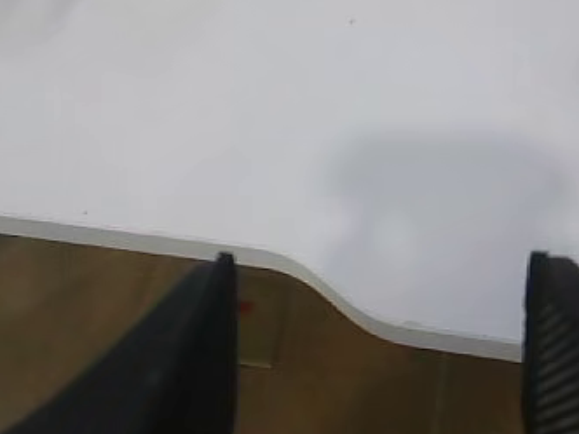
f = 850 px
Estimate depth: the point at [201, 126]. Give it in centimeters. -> 40.2
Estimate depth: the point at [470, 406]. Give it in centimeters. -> 116.5
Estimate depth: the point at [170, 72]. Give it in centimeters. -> 42.2
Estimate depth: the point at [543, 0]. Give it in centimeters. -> 41.6
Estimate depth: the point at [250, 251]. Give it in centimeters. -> 37.0
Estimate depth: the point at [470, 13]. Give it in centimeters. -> 41.8
